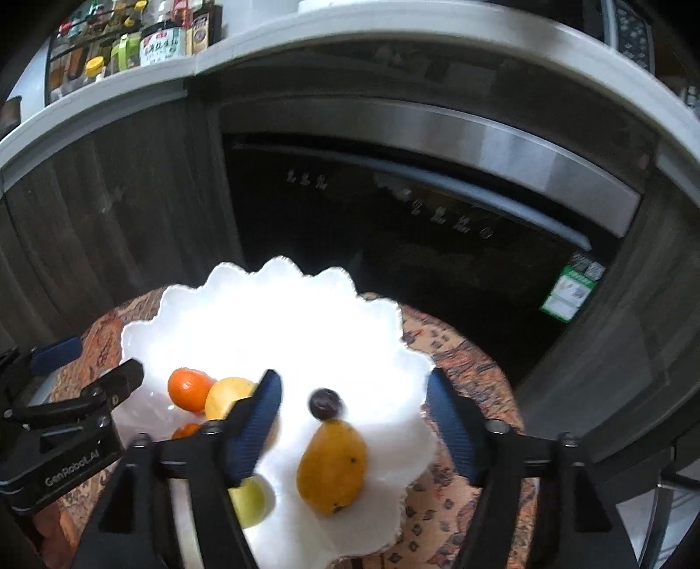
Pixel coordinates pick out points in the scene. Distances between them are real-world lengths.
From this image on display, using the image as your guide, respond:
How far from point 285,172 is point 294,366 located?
0.919ft

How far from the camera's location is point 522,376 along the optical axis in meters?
0.34

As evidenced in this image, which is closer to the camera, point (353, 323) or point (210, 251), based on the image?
point (353, 323)

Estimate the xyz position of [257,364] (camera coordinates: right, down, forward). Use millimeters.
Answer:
(-95, 63, 250)

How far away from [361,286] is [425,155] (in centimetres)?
23.1

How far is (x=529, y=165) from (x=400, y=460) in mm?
271

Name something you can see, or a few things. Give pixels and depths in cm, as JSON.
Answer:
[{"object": "golden mango", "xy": [333, 465], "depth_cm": 15.6}, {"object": "small dark grape", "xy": [325, 403], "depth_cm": 20.0}, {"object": "pale green fruit", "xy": [249, 501], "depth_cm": 13.4}]

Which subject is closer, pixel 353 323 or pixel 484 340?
pixel 353 323

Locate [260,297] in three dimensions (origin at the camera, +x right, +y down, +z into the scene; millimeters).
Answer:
(-94, -4, 263)

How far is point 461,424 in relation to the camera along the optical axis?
0.252 ft

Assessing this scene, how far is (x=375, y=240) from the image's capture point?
354 mm

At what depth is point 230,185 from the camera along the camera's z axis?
445 mm

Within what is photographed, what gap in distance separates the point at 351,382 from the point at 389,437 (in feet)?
0.20

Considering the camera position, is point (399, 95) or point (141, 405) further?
point (399, 95)

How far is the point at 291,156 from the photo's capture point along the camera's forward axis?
335 mm

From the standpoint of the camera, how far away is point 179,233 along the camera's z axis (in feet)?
1.44

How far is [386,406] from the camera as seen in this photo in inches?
7.77

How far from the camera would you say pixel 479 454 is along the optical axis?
0.06 meters
